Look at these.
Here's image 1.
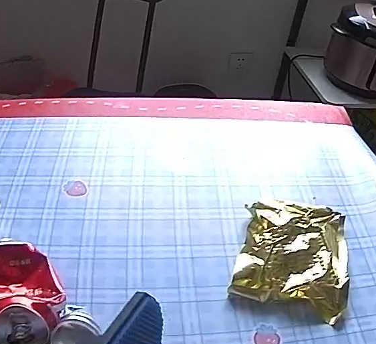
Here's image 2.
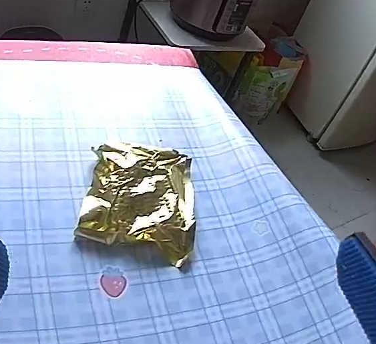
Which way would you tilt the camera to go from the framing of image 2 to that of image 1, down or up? Up.
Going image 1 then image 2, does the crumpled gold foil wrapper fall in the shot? No.
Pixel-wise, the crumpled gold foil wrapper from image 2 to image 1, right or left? Right.
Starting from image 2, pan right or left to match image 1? Left.
